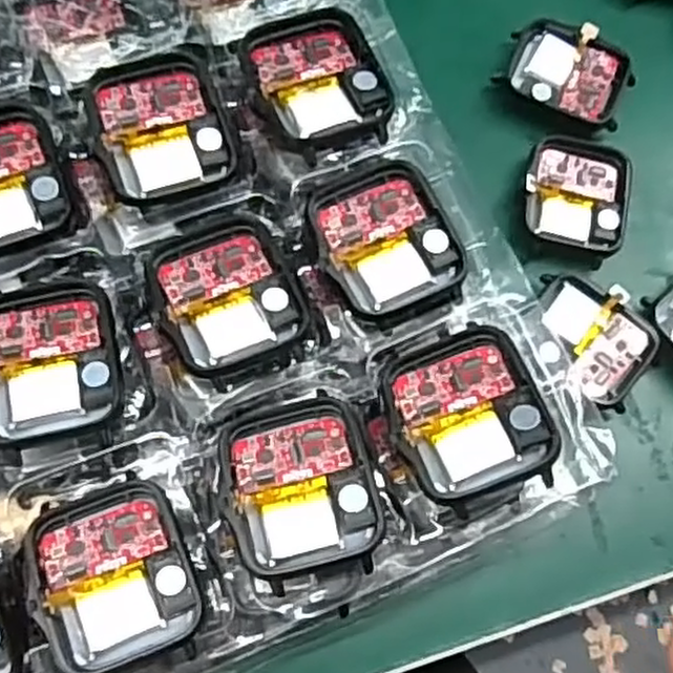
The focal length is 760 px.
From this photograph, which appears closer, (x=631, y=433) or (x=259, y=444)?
(x=259, y=444)

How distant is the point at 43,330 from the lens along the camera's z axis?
0.201 meters

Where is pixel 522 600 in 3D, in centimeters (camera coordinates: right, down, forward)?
(6.0, 8.8, 24.4)

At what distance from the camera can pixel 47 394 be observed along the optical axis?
0.193 m

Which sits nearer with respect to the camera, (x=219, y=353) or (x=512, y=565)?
(x=219, y=353)

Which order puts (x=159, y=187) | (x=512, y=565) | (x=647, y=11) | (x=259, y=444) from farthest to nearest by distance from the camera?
1. (x=647, y=11)
2. (x=512, y=565)
3. (x=159, y=187)
4. (x=259, y=444)

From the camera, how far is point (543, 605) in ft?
0.800

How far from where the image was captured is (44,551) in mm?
181

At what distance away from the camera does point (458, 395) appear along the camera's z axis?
0.203 meters

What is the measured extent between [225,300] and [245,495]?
55mm

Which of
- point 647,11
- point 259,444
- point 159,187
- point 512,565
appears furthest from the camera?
point 647,11

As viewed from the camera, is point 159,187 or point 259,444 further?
point 159,187

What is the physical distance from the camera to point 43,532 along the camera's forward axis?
0.598 feet

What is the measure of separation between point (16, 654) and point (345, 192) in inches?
6.01

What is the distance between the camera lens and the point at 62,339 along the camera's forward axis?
199 millimetres

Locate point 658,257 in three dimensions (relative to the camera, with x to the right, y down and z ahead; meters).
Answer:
(0.115, -0.026, 0.286)

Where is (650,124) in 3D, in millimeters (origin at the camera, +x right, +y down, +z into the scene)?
(116, -77, 302)

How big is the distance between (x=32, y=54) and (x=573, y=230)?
7.46 inches

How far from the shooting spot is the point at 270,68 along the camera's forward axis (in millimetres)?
233

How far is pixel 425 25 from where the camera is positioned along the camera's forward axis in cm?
31.7

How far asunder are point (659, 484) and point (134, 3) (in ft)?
0.769

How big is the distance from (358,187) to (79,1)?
109 mm
